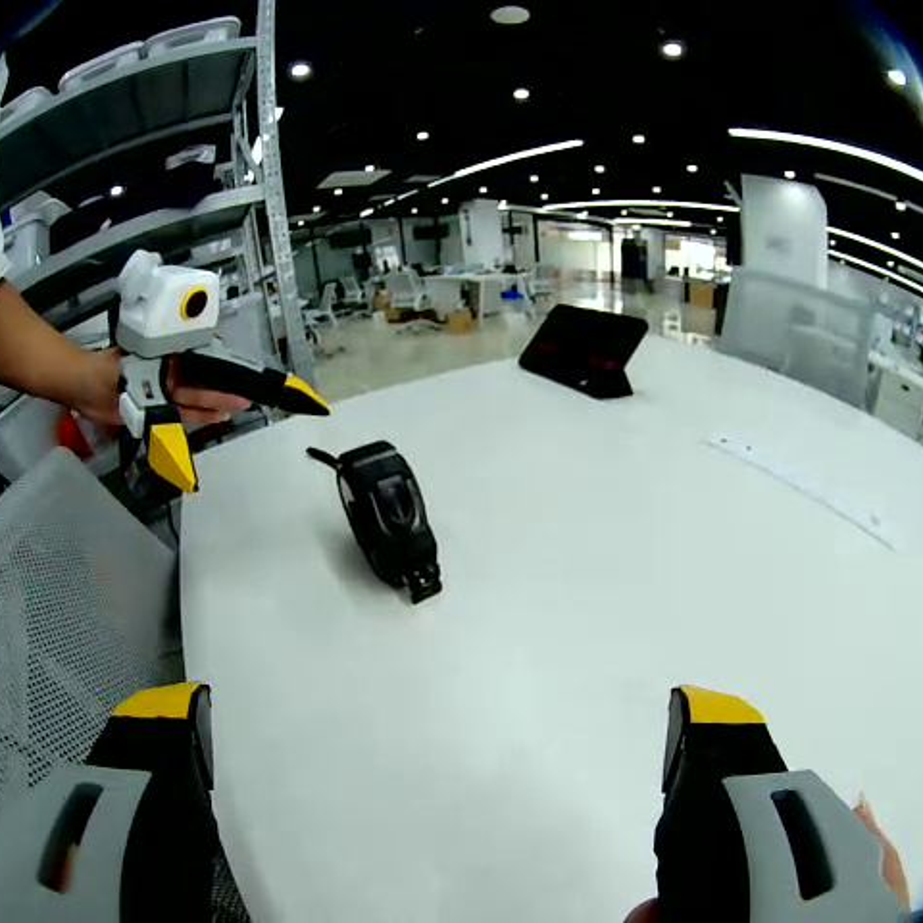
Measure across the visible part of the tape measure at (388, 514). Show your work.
Physical size ~ 11.1 cm
Opposite edges: (353, 451), (434, 595)
Size in pixels = sqrt((434 - 353)**2 + (595 - 451)**2) = 165 px
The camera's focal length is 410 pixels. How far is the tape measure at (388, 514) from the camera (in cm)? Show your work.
Distance from the camera = focal length * physical size / size in pixels = 410 * 11.1 / 165 = 27.6 cm
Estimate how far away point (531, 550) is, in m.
0.297
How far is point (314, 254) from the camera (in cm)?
484.5
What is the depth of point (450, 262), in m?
5.199
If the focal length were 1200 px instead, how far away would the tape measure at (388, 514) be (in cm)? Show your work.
Distance from the camera = focal length * physical size / size in pixels = 1200 * 11.1 / 165 = 80.7 cm
